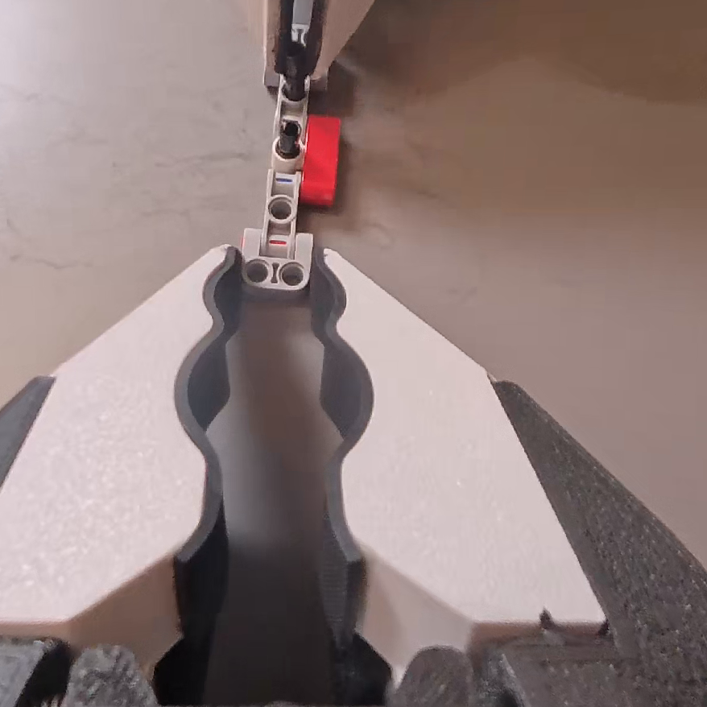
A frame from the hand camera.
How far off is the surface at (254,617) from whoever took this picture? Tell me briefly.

Depth: 135 millimeters.

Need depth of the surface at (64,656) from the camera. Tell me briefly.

Maybe 61 millimeters.

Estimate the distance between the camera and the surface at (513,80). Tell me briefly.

It's 178 millimeters away.

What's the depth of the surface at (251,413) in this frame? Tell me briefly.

Somewhere near 145 millimeters.

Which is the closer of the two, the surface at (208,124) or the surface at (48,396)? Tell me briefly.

Looks like the surface at (48,396).

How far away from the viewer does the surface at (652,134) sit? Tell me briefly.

I'd estimate 180 millimeters.

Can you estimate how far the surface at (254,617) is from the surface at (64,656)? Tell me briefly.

Looks like 79 millimeters.

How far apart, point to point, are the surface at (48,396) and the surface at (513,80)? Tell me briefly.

I get 147 millimeters.

